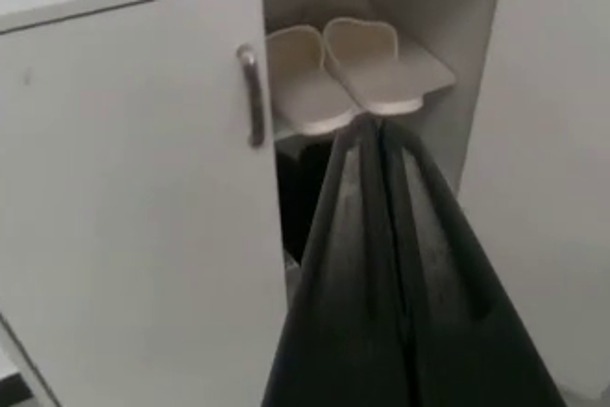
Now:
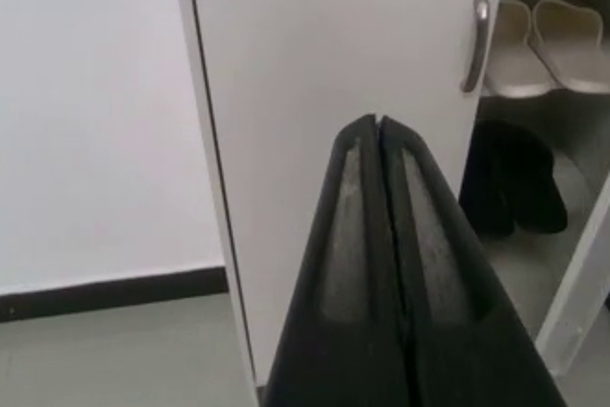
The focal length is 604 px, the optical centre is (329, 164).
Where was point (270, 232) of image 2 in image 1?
[73, 336]
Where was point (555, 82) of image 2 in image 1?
[358, 107]
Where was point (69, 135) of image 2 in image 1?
out of view
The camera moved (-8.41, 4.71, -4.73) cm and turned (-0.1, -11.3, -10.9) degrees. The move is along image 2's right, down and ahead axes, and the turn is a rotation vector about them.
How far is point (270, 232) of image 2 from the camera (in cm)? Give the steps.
Match in image 1: (73, 336)
Lens distortion: small
Without the rotation = (73, 336) rotated by (0.1, 11.3, 10.9) degrees = (178, 287)
Parallax in x = 178 - 270 = -92 px
Pixels from centre = 178 - 329 = -151 px
Depth = (focal length * move right - pixels from centre * move ahead) / parallax = (604 * (-8.41) - (-151) * (-4.73)) / (-92) = (-5079.64 - 714.23) / (-92) = -5793.87 / (-92) = 63.0 cm
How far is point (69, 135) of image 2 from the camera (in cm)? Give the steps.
Match in image 1: out of view, so can't triangulate
Depth by eye ~ 87.0 cm
